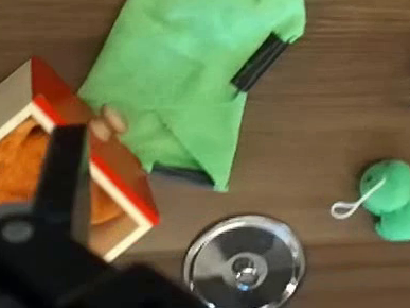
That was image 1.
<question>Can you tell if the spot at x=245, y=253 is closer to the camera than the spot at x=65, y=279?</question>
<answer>no</answer>
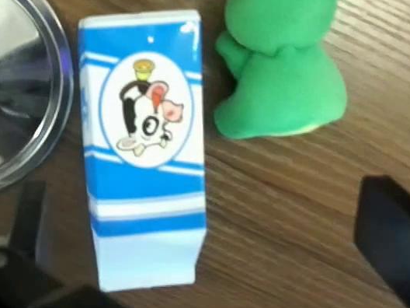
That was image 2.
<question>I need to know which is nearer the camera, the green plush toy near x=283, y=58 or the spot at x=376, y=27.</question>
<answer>the green plush toy near x=283, y=58</answer>
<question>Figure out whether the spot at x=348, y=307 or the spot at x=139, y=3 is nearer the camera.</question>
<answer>the spot at x=139, y=3</answer>
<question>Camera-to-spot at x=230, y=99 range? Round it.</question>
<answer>roughly 0.23 metres</answer>
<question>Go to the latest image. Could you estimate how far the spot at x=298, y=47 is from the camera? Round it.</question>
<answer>roughly 0.22 metres</answer>
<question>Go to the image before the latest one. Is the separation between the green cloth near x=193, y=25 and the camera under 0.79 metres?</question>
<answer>yes</answer>
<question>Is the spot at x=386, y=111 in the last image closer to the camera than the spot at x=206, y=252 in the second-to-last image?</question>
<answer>yes</answer>
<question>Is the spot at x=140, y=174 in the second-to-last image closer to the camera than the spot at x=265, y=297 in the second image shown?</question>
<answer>no</answer>
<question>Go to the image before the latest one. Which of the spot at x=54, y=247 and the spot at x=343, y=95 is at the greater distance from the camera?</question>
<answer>the spot at x=343, y=95</answer>
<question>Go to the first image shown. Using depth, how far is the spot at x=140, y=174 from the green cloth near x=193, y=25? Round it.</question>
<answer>roughly 0.11 metres</answer>
